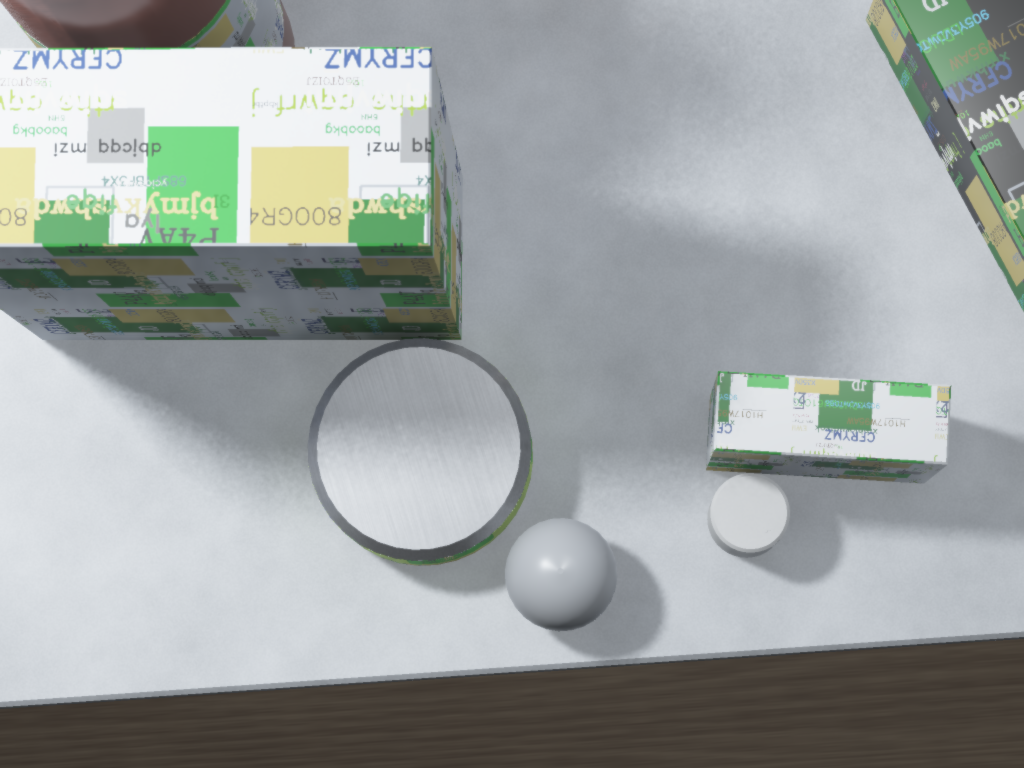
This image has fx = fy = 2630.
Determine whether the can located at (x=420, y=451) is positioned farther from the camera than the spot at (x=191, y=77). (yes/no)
Yes.
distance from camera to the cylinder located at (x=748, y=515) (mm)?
Approx. 990 mm.
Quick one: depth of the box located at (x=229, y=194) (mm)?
Approx. 841 mm.
